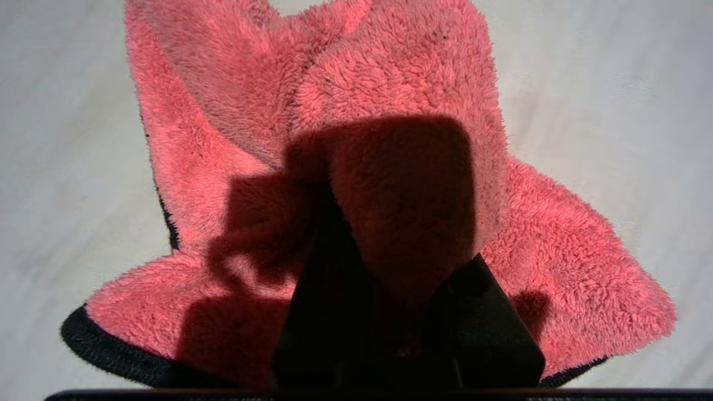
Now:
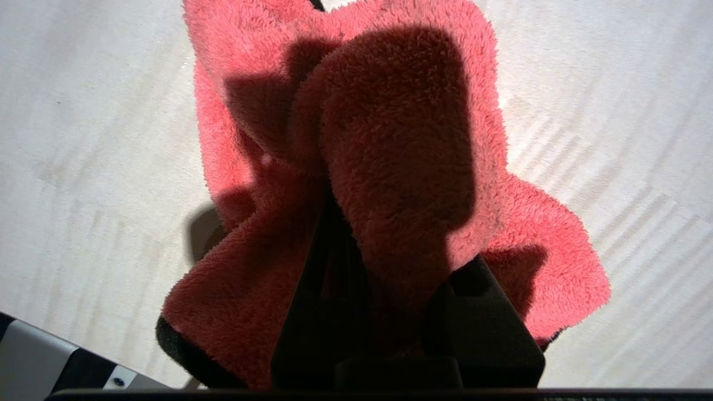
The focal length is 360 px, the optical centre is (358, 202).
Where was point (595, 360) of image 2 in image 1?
out of view
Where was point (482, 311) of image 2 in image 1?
on the gripper
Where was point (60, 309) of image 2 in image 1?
out of view
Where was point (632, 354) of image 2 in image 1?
out of view
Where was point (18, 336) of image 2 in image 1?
out of view
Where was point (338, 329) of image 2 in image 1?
on the gripper
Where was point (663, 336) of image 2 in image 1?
out of view
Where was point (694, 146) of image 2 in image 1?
out of view
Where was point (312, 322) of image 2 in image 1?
on the gripper
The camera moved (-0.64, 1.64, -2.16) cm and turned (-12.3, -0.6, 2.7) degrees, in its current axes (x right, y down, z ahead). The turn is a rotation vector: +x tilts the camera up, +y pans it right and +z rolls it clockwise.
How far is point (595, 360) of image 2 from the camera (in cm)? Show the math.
Match in image 1: out of view, so can't triangulate
Depth by eye ≈ 17.6 cm
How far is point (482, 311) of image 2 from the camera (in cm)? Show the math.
Match in image 1: it moves with the camera, so can't triangulate
Depth by eye ≈ 7.9 cm
